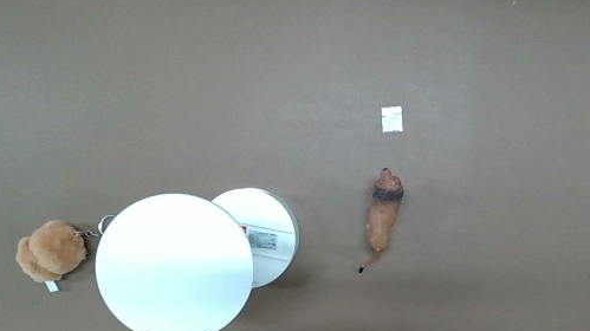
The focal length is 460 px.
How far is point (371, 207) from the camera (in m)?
0.515
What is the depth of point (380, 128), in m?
0.550
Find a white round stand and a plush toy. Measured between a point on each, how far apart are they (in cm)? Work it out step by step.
White round stand: at (261, 213), depth ≈ 53.0 cm
Plush toy: at (52, 253), depth ≈ 53.0 cm
Offset in the image plane ≈ 24.9 cm
Depth offset = 53.0 - 53.0 = 0.0 cm
Straight-line distance = sqrt(offset in the image plane^2 + depth offset^2) = sqrt(24.9^2 + 0.0^2) = 24.9 cm
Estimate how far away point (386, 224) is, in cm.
51.5
